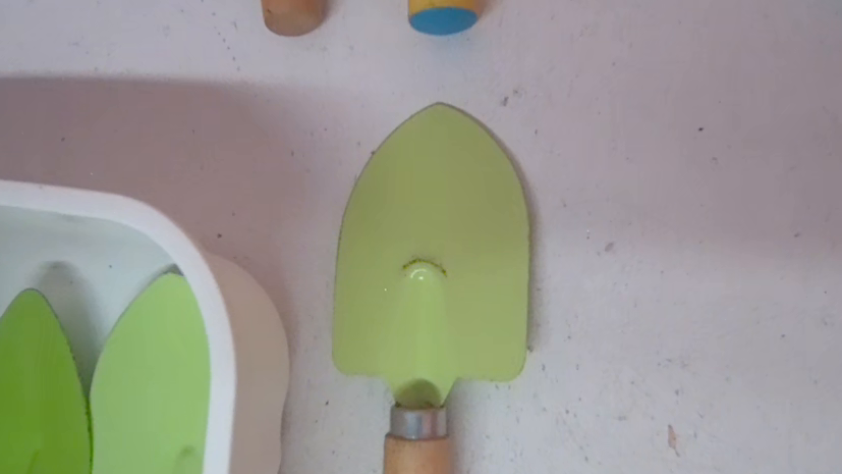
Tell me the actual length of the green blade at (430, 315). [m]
~0.10 m
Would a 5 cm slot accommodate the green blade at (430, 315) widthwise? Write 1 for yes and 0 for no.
0
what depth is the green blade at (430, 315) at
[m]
~0.24 m
